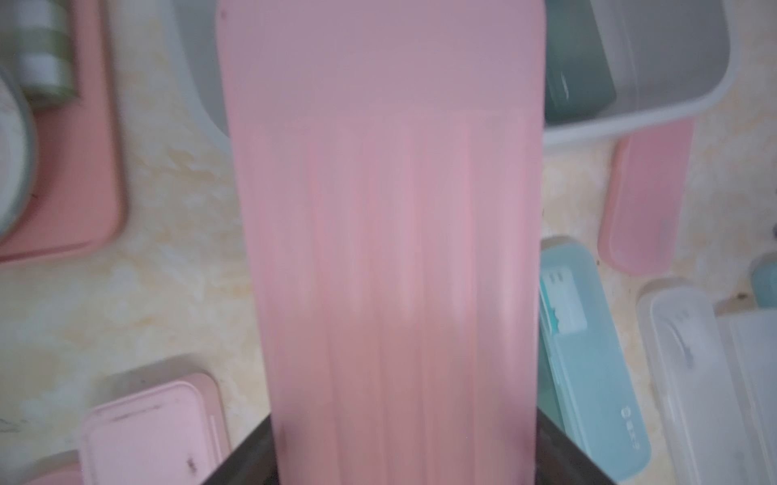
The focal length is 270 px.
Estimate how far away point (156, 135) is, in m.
0.26
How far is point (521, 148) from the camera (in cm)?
6.1
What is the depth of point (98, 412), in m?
0.21
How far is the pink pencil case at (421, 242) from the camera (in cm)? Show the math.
Physical size ≈ 6.6 cm
Endpoints: (246, 242), (538, 242)
Size in pixels = 538 - 246 = 292 px
Distance from the camera = focal length * physical size / size in pixels = 270 * 6.6 / 292 = 6.1 cm
